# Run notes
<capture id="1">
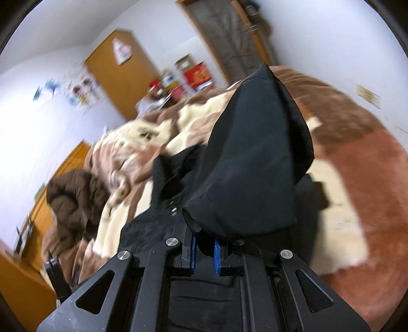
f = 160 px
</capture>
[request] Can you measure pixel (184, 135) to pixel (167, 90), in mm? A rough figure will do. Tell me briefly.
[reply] ~1881 millimetres
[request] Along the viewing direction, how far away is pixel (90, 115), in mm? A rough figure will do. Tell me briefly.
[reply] Maybe 1670 millimetres.
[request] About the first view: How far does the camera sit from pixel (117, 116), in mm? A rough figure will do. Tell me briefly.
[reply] Roughly 2190 millimetres.
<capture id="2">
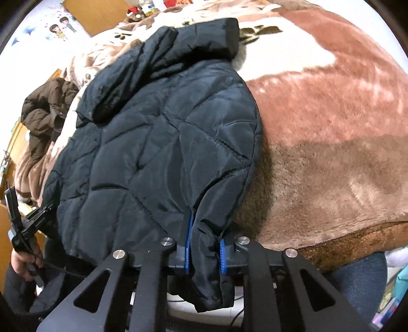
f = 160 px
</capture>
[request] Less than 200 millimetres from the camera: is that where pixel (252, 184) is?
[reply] Yes
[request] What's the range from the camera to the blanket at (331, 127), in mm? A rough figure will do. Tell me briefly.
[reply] That's 119 millimetres.
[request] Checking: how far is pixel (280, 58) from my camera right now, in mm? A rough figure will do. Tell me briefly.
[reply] Approximately 188 millimetres.
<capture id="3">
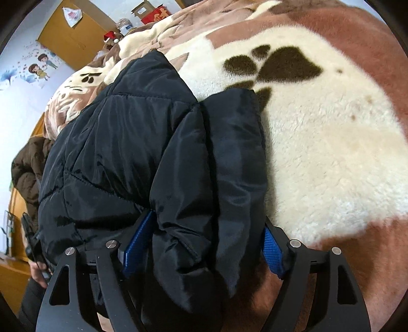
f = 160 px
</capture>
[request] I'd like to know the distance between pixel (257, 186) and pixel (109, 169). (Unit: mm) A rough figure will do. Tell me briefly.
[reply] 118 millimetres or so.
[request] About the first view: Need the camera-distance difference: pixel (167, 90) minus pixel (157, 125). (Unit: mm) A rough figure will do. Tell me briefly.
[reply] 1198 millimetres, approximately.
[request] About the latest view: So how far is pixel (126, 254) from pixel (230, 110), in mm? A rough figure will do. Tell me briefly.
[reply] It comes to 111 millimetres.
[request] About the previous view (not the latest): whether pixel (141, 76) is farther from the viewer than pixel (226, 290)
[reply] Yes
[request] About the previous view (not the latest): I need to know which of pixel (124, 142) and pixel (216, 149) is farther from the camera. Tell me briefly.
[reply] Pixel (124, 142) is the farther one.
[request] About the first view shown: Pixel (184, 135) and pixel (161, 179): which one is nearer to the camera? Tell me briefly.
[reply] Pixel (161, 179) is closest.
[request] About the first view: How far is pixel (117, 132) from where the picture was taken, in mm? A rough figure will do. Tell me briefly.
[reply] Depth: 823 millimetres.
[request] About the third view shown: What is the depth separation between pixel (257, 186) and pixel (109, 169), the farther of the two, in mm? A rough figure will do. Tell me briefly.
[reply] The gap is 26 millimetres.
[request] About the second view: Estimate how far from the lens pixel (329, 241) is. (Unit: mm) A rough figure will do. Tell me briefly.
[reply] 84 millimetres from the camera.
